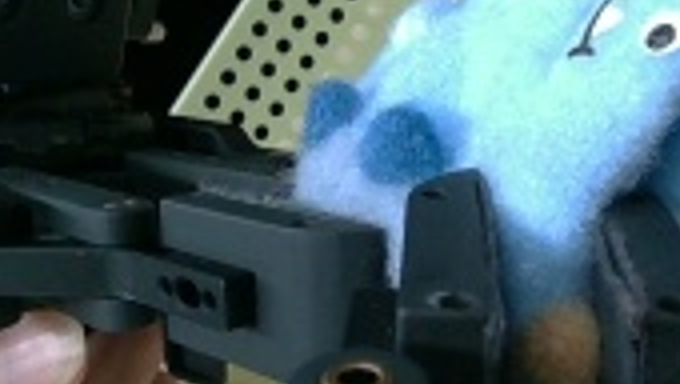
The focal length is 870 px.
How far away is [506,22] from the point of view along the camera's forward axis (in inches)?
3.95

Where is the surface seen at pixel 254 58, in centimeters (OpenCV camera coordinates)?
(-4.3, -7.1, 46.4)

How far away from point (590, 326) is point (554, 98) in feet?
0.079

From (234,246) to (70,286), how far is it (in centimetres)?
3.0

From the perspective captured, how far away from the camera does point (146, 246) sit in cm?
14.0

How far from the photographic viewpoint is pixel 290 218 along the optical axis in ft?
0.418

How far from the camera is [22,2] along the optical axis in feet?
0.639

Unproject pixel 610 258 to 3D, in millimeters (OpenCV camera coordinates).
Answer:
(25, 6, 78)

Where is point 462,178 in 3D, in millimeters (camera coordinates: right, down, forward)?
(14, -2, 94)

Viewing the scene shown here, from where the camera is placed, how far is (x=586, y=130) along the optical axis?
0.084 meters

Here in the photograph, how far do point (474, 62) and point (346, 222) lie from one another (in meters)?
0.030

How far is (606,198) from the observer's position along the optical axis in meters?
0.084

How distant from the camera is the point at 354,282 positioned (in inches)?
4.66

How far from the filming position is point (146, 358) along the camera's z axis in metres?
0.196

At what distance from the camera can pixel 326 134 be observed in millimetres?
140

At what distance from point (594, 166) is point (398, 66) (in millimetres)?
40

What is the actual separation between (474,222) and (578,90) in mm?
18

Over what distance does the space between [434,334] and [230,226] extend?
66 millimetres
